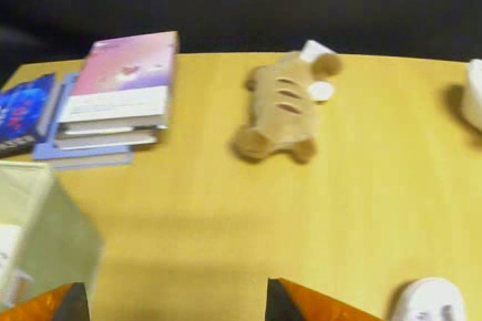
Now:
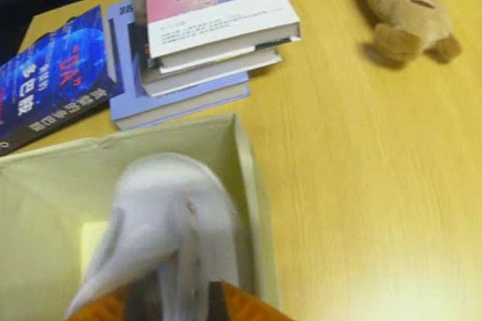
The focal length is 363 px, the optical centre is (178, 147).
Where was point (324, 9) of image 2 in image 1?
[222, 102]
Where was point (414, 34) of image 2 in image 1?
[265, 136]
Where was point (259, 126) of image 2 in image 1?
[125, 190]
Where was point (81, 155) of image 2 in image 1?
out of view
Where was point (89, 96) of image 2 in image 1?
[22, 139]
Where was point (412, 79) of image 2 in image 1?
[262, 173]
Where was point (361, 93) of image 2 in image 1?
[211, 179]
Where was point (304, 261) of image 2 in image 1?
[108, 290]
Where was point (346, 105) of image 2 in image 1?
[193, 185]
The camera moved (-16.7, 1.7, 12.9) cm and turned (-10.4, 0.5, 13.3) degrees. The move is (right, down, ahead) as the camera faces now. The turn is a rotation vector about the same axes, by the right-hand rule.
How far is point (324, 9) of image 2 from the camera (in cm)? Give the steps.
Same point in image 1: (222, 102)
Lens distortion: too large to triangulate
Estimated depth ≈ 45.1 cm
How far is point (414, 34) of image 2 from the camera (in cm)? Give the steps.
Same point in image 1: (265, 136)
Lens distortion: too large to triangulate
Estimated depth ≈ 32.5 cm
